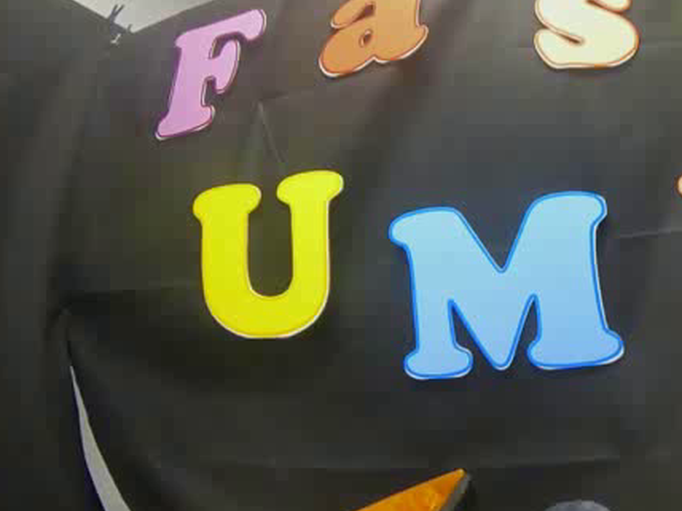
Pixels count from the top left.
The actual distance between the surface at (668, 505) and the surface at (434, 398) is close to 41.4 centimeters.
Looking through the camera, the surface at (480, 109) is about 84.8 centimeters away.
Between the surface at (279, 214) and the surface at (434, 398), the one closer to the camera is the surface at (434, 398).
The surface at (470, 440) appears at a camera distance of 75.2 centimeters.
How much farther the surface at (293, 400) is than the surface at (668, 505) from the camera: 32.0 centimeters.
Seen from the camera, the surface at (552, 113) lies at a depth of 78.5 centimeters.
The actual distance between the surface at (552, 113) and the surface at (480, 109) is close to 12.6 centimeters.
